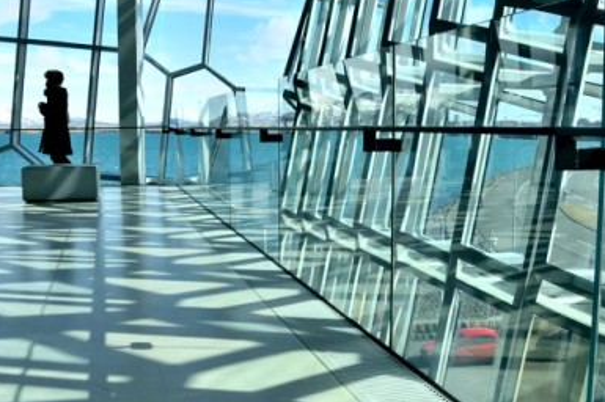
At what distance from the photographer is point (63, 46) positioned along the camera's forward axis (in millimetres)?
16181

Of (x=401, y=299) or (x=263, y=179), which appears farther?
(x=263, y=179)

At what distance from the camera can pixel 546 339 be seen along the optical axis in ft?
8.72

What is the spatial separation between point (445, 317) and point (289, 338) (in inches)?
37.7

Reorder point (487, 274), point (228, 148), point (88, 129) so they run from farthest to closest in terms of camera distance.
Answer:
1. point (88, 129)
2. point (228, 148)
3. point (487, 274)

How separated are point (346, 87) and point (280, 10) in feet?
117

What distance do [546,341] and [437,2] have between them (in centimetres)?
725

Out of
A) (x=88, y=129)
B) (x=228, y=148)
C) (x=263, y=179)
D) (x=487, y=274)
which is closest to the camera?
(x=487, y=274)

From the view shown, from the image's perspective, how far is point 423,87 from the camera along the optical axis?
12.7 ft

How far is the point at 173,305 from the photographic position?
486cm

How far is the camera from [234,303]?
490cm

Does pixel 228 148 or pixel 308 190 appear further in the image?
pixel 228 148

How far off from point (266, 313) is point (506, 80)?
2092mm

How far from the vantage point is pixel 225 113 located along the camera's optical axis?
8724mm

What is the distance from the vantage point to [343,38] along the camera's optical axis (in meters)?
14.2

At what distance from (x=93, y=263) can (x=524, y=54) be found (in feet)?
13.9

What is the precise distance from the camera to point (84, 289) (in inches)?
210

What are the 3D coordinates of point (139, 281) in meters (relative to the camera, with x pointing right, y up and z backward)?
(-1.02, -0.51, -5.58)

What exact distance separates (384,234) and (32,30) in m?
66.0

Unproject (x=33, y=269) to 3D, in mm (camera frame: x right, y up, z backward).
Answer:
(-1832, -467, -6091)

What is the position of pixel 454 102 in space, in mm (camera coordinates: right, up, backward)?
(609, 392, -3555)

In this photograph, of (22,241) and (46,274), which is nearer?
(46,274)

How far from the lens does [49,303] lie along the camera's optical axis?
4.95m
